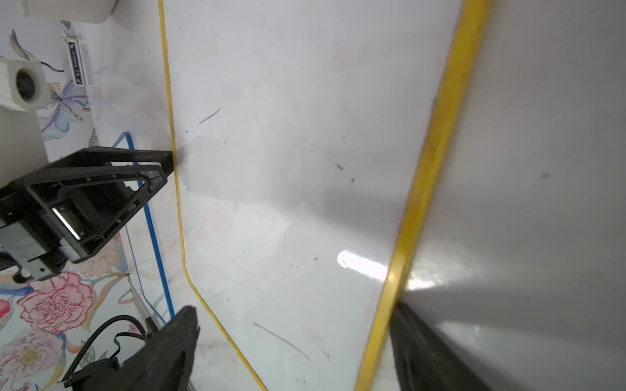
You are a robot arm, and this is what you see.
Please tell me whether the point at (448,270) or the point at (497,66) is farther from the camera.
the point at (448,270)
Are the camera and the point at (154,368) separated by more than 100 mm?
no
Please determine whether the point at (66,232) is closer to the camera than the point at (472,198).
no
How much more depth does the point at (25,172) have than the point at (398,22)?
roughly 75 mm
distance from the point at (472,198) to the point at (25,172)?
roughly 254 mm
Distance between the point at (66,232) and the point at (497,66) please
roughly 235 mm
